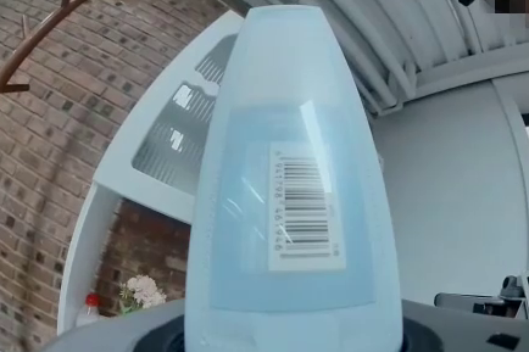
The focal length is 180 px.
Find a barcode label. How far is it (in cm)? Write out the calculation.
Location: (305, 227)
Edge pixels: (269, 207), (338, 207)
Apparent span = 338 - 269 = 69 px
True span ~ 2.6 cm
Distance = focal length * true span / apparent span = 180 * 2.6 / 69 = 6.8 cm
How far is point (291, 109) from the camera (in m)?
0.083
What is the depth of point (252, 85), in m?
0.087
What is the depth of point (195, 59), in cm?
37.9
